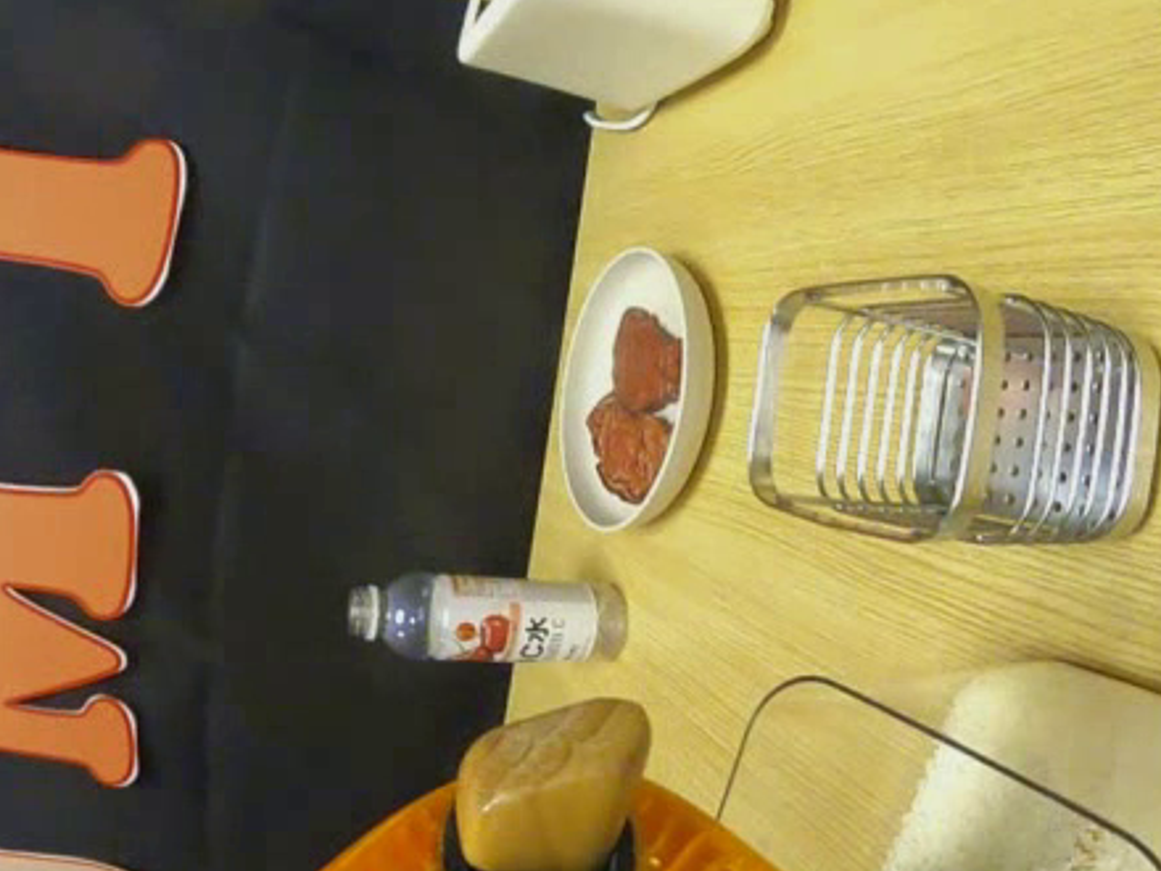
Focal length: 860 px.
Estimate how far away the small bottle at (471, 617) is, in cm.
57.2
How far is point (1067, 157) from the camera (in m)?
0.248
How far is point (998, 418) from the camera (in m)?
0.197
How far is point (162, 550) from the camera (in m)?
0.710
